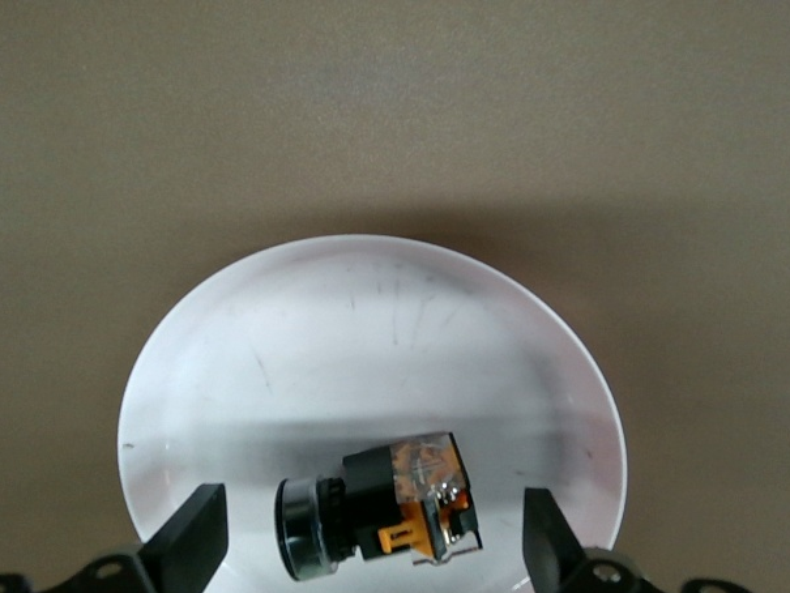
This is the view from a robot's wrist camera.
What left/right and up/down correction puts the plate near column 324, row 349 dead ahead of the jaws? Answer: Left by 0.9 inches; up by 1.7 inches
Does the TCP fall short of the plate after 2 inches along its heading? (yes/no) Answer: No
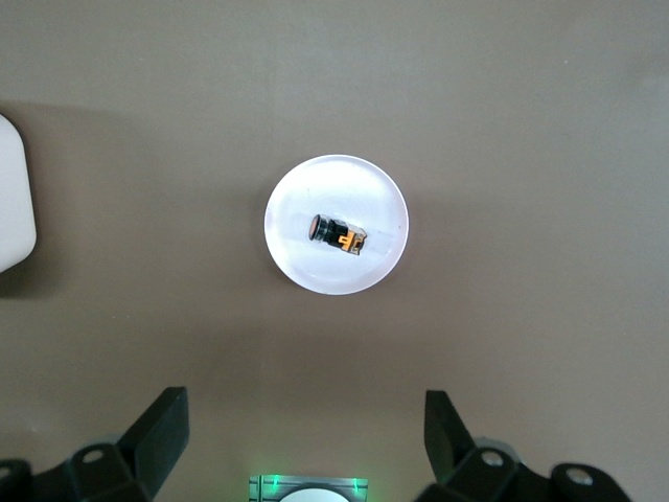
What left/right and up/down correction puts the plate near column 345, row 188 dead ahead of the jaws? Answer: Right by 1.0 inches; up by 3.9 inches
Does the TCP fall short of the plate near column 345, row 188 after 7 inches along its heading? (yes/no) Answer: Yes
